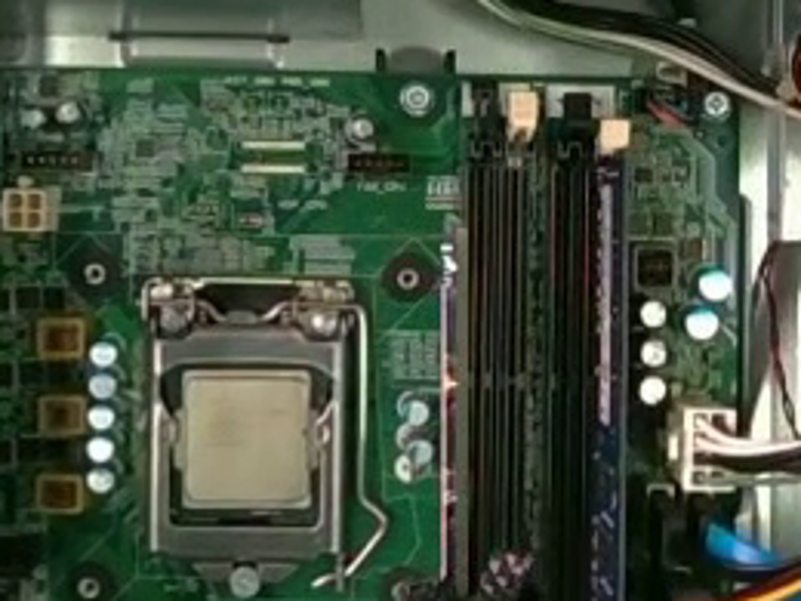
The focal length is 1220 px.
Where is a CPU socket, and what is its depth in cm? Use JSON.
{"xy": [257, 359], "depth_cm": 28.7}
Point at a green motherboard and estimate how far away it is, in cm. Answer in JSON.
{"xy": [140, 371], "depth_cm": 29.1}
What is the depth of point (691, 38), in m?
0.291
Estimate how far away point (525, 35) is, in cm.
30.4
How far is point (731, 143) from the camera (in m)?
0.296
